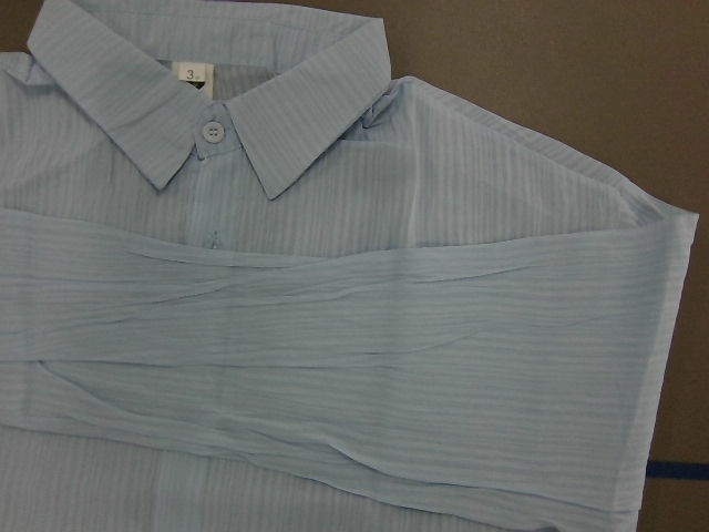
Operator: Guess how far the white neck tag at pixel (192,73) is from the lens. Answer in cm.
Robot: about 30.9 cm
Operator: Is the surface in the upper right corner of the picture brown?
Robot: Yes, the surface in the upper right corner is brown.
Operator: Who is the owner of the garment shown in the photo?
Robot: Cannot be determined from the photo
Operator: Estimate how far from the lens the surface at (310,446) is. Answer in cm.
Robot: about 29.3 cm
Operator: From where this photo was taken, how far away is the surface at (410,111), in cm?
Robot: about 30.6 cm
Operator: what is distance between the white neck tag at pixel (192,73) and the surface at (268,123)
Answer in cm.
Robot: about 5.6 cm
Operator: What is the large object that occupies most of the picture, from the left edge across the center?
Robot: A light blue striped shirt
